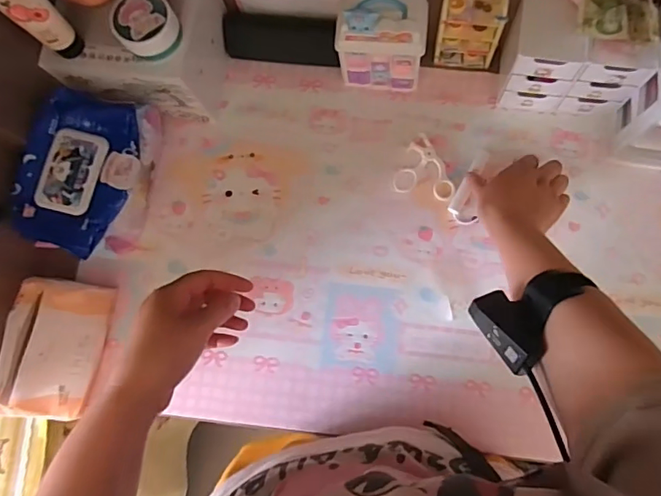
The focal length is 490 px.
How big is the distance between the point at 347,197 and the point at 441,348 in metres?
0.232

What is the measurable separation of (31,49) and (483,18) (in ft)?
1.780

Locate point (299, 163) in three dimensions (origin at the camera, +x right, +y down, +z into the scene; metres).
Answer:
(-0.041, -0.117, 0.676)

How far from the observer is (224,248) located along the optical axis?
66.0 centimetres

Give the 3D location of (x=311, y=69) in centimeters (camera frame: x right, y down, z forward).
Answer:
(-2.6, -25.8, 70.1)

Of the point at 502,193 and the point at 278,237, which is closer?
the point at 502,193

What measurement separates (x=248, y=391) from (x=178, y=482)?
597 millimetres

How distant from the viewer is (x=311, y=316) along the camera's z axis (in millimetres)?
643

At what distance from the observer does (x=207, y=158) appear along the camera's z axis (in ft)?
2.268

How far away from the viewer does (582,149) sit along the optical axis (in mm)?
631

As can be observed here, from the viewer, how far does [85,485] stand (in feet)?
1.194

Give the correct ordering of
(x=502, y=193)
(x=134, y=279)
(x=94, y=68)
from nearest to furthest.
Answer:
(x=502, y=193), (x=94, y=68), (x=134, y=279)

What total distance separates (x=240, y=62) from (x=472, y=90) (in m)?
0.335

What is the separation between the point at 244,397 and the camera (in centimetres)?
63.4

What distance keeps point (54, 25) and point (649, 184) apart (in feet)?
2.429

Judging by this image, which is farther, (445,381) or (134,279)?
(134,279)

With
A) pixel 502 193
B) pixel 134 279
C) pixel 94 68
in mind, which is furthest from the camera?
pixel 134 279

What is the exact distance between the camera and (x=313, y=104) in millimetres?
685

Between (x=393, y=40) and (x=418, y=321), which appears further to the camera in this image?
(x=418, y=321)

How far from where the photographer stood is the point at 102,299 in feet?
2.178

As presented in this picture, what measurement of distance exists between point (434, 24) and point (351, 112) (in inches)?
6.19

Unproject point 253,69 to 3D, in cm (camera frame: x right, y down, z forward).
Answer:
(-11.0, -26.0, 71.7)

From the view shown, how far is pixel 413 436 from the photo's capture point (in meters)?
0.493
